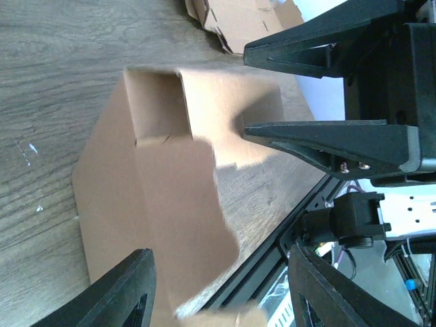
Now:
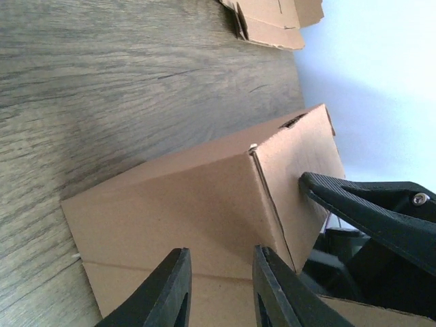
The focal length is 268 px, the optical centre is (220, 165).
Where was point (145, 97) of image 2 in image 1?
hidden
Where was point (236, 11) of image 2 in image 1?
[218, 33]
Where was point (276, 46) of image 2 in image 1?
hidden
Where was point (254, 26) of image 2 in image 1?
[239, 43]
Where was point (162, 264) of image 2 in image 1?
on the gripper
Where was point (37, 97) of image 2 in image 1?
[71, 99]
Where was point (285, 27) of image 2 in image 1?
hidden
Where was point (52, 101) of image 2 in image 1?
[80, 101]
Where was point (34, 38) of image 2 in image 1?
[69, 65]
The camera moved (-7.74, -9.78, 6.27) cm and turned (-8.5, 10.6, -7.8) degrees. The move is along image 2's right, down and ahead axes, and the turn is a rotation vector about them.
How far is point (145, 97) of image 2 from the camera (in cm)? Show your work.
Match in image 1: hidden, so can't triangulate
Estimated depth ≈ 27.8 cm
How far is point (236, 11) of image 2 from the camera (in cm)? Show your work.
Match in image 1: (218, 33)
Lens distortion: small
Corrected for the turn = (218, 33) rotated by (8.5, -10.6, 7.8) degrees = (188, -25)
Disparity in x = 188 - 236 = -48 px
Pixels from centre = 188 - 220 = -32 px
Depth = (focal length * move right - pixels from centre * move ahead) / disparity = (268 * (-7.74) - (-32) * 6.27) / (-48) = (-2074.32 - (-200.64)) / (-48) = -1873.68 / (-48) = 39.0 cm
